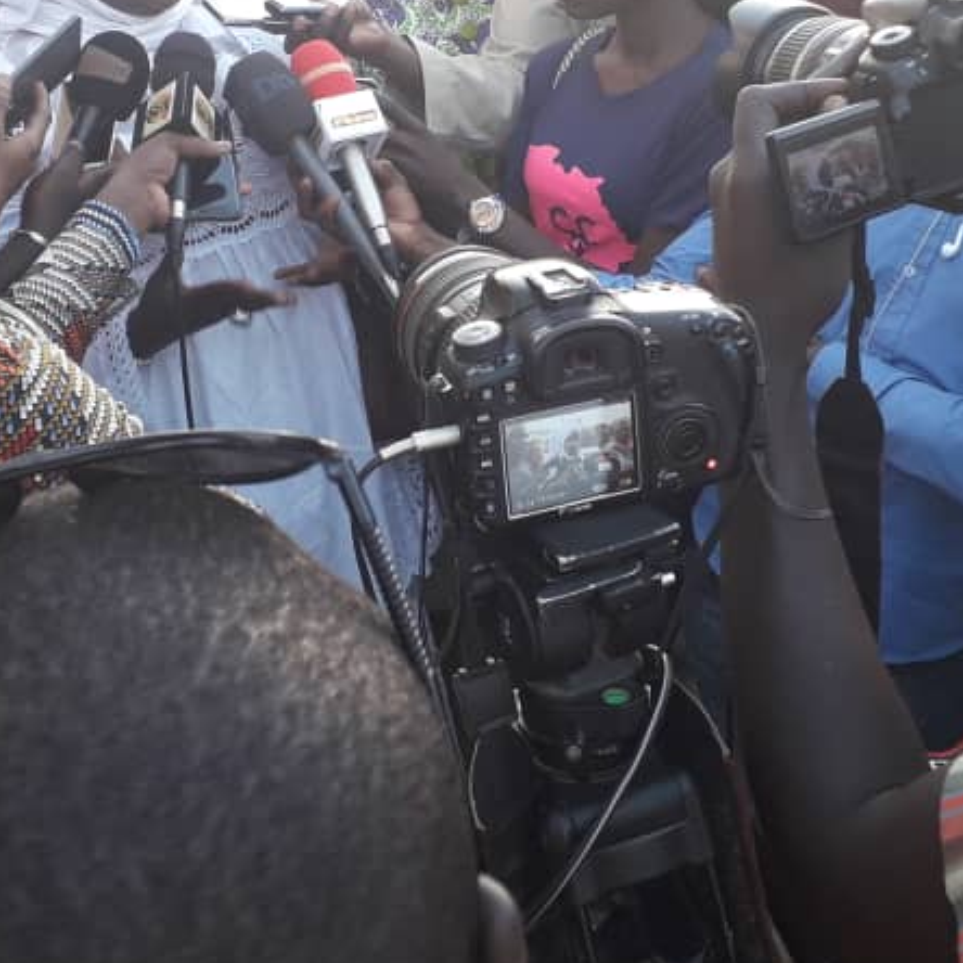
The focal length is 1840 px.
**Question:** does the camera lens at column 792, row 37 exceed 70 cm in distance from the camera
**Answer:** Yes

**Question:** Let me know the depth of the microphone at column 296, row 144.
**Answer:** ~137 cm

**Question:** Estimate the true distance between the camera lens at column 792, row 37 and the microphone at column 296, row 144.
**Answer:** ~42 cm

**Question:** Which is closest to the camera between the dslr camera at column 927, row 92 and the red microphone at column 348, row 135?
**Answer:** The dslr camera

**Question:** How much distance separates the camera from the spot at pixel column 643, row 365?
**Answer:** ~90 cm

